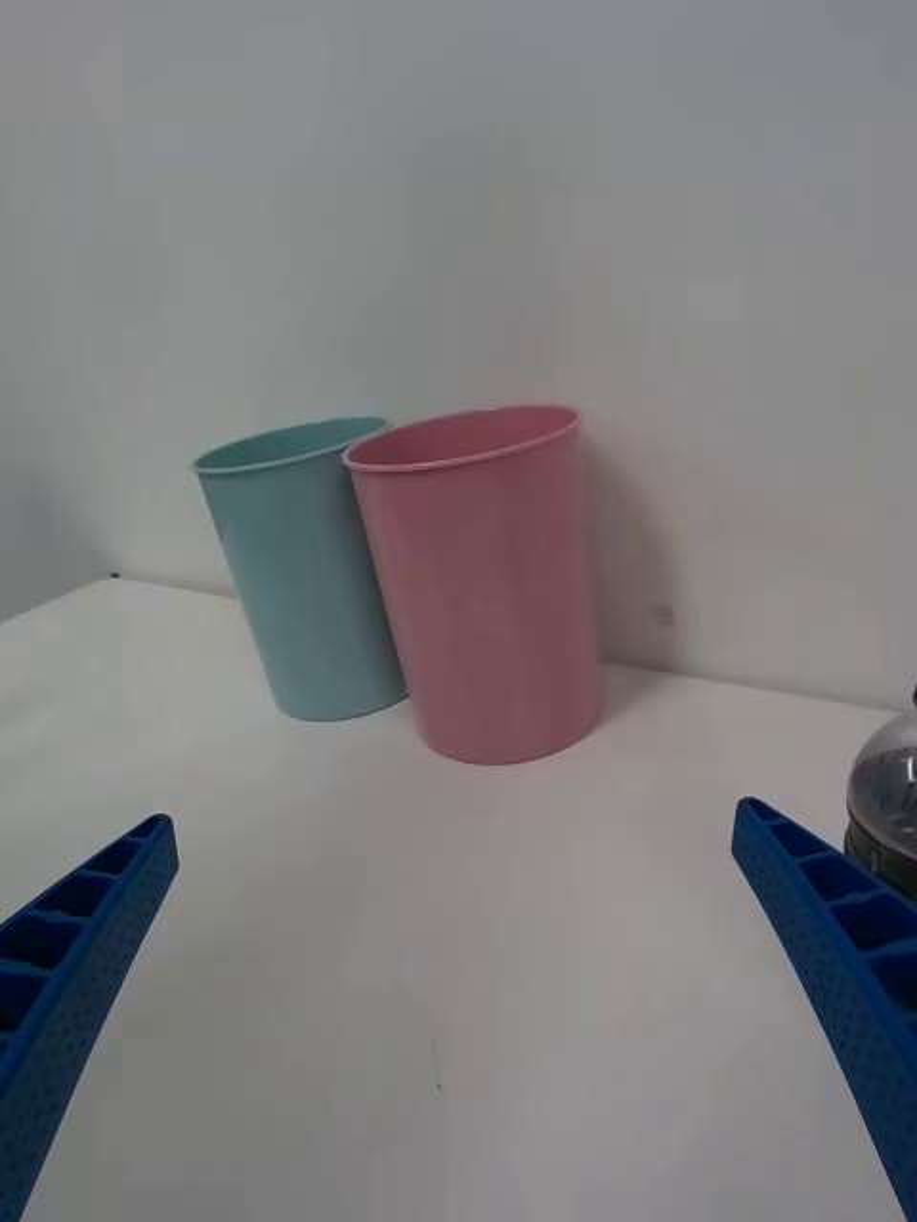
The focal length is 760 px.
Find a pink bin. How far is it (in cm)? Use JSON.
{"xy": [482, 558], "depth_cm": 47.3}
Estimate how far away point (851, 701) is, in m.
0.53
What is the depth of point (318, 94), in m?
0.57
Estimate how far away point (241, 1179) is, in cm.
30.5
